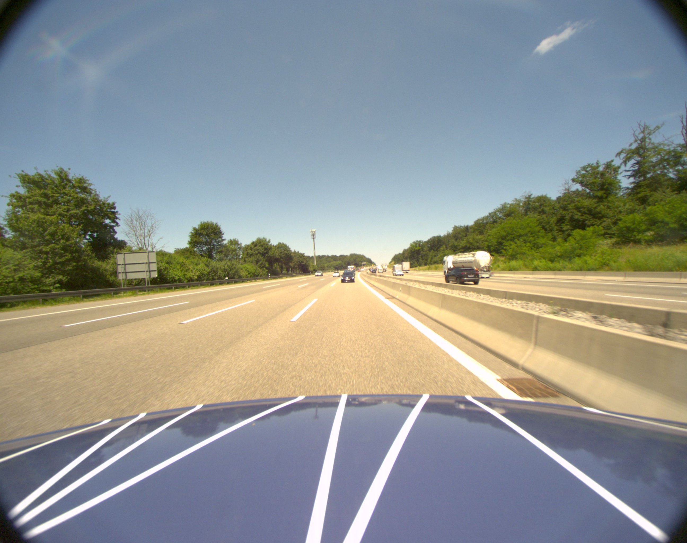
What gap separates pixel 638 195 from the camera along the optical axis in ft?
154

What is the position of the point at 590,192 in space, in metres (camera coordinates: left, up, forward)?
(-69.53, 22.98, 68.31)

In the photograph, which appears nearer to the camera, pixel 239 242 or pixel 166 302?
pixel 166 302

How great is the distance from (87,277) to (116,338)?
21670 mm

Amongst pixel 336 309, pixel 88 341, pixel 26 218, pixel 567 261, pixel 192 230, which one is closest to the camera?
pixel 88 341

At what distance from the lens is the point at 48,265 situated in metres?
18.6

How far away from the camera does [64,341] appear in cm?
632

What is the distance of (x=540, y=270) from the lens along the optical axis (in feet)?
114

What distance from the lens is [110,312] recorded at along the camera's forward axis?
37.1ft

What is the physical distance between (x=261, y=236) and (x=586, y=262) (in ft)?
223

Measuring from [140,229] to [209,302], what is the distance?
26214 mm

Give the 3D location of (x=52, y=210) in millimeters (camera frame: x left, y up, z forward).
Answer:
(26477, 5723, 21839)

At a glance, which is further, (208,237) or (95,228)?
(208,237)

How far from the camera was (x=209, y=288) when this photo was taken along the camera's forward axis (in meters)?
26.7

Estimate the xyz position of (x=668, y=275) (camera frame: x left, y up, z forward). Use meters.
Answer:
(-24.31, -0.07, 18.13)

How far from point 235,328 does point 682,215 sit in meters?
44.0

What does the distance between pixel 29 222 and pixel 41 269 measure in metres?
3.99

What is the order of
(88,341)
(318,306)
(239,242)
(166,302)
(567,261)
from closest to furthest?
1. (88,341)
2. (318,306)
3. (166,302)
4. (567,261)
5. (239,242)

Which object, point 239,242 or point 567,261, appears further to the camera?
point 239,242

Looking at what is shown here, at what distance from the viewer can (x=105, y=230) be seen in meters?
26.0

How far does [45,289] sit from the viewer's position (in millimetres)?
17112

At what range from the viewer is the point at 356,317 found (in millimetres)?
8555

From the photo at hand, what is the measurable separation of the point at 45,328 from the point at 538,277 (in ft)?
133
